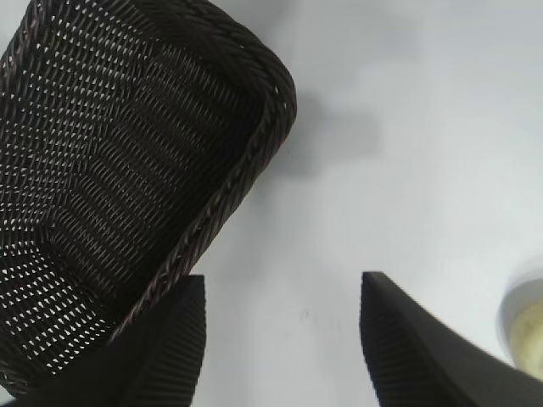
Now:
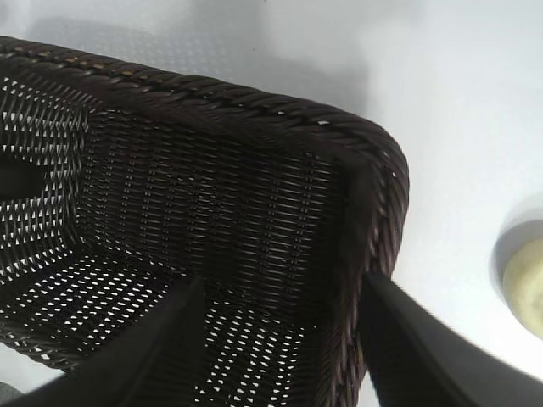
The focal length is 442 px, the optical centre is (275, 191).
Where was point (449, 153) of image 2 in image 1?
[453, 211]
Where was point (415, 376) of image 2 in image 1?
on the gripper
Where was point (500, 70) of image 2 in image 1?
[501, 132]
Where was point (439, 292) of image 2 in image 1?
hidden
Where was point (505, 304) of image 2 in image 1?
[513, 364]
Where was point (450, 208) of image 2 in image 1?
[455, 265]
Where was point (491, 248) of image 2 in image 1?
[498, 306]
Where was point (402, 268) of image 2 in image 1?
hidden
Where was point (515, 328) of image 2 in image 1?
out of view
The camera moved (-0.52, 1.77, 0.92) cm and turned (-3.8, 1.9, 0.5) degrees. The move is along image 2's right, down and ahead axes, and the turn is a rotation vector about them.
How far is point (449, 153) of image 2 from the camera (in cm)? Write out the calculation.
In image 1: (453, 211)
Lens distortion: small
Corrected for the turn = (453, 211) rotated by (3.8, -1.9, -0.5) degrees = (436, 180)
Parallax in y = 180 - 153 = 27 px
Pixels from centre = 180 - 191 = -11 px
Depth = (focal length × move down - pixels from centre × move ahead) / parallax = (442 × 1.77 - (-11) × 0.92) / 27 = (782.34 - (-10.12)) / 27 = 792.46 / 27 = 29.4 cm
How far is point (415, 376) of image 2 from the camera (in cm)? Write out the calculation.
In image 1: it moves with the camera, so can't triangulate
Estimated depth ≈ 8.3 cm
